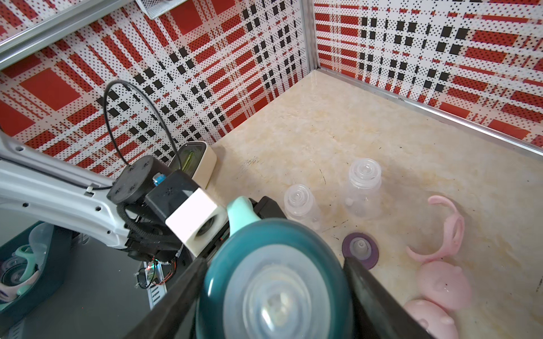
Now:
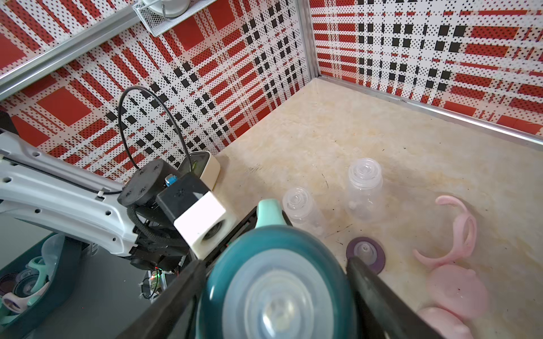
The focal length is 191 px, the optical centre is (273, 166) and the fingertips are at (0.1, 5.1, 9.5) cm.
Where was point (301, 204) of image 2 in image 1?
[302, 202]
